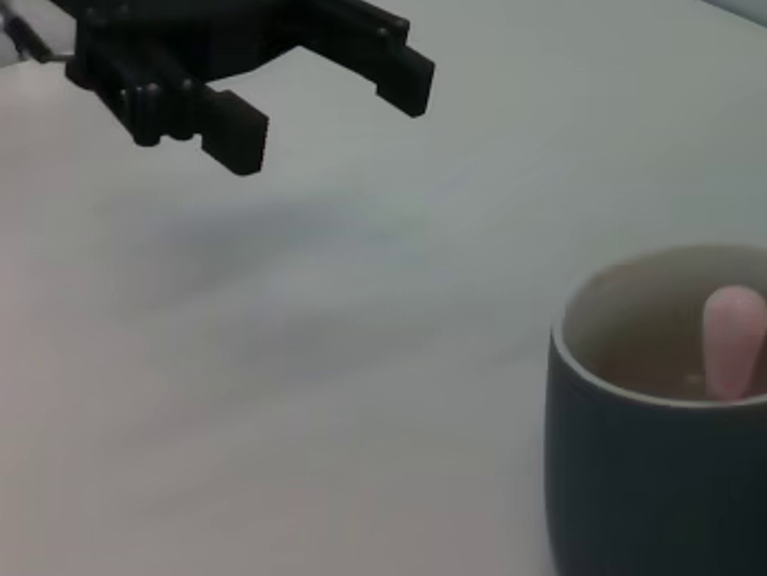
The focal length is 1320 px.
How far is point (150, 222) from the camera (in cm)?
61.4
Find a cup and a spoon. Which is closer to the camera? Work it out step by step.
Cup: pixel (711, 485), depth ≈ 30.5 cm
Spoon: pixel (735, 333), depth ≈ 34.7 cm
Comparison: 30.5 < 34.7
Closer to the camera: cup
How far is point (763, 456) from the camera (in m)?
0.302
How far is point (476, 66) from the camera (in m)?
0.765
